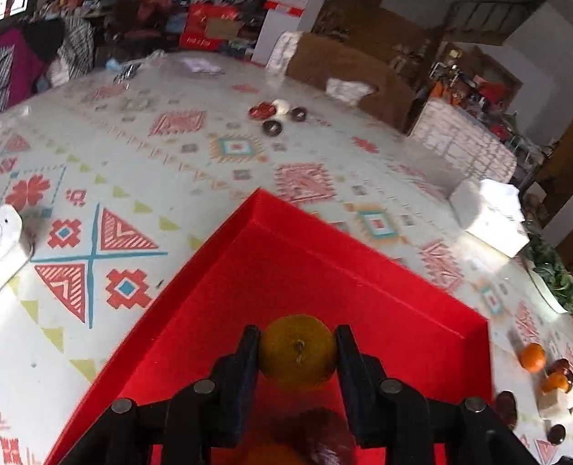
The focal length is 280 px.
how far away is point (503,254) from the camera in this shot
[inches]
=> 15.2
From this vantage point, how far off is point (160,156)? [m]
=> 0.268
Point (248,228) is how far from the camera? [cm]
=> 22.7
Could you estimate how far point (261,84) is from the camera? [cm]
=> 53.7
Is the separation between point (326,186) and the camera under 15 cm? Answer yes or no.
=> no
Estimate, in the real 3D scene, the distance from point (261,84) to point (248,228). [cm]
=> 44.1
